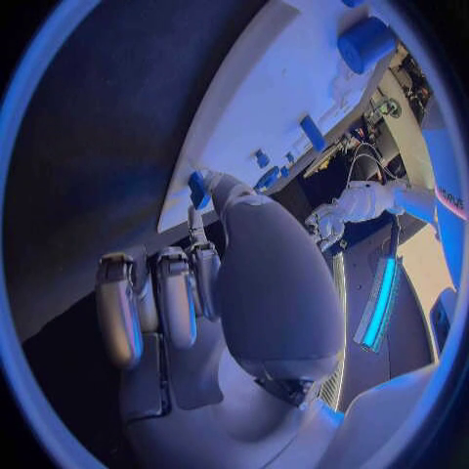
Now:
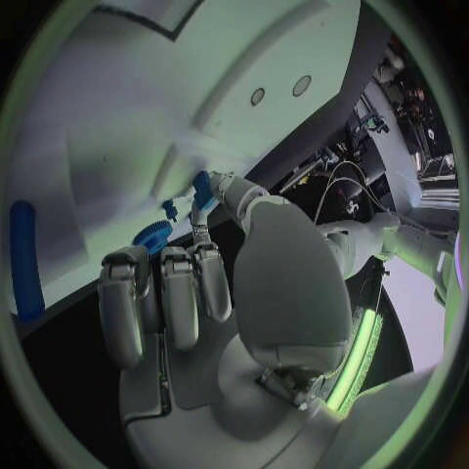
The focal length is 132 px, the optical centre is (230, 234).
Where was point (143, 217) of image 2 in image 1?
[280, 157]
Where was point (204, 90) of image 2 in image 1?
[327, 111]
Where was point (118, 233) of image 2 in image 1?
[270, 162]
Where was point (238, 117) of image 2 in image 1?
[328, 120]
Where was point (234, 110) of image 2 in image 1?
[329, 118]
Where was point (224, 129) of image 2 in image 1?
[324, 124]
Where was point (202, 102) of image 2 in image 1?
[325, 114]
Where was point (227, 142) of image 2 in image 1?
[321, 129]
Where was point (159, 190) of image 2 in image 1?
[299, 143]
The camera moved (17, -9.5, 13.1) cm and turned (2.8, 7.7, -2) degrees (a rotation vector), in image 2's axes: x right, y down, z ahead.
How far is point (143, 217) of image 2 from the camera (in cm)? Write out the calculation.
Match in image 1: (280, 157)
Lens distortion: too large to triangulate
Estimated depth ≈ 12.9 cm
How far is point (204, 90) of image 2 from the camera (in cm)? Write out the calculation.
Match in image 1: (327, 111)
Lens distortion: too large to triangulate
Estimated depth ≈ 5.8 cm
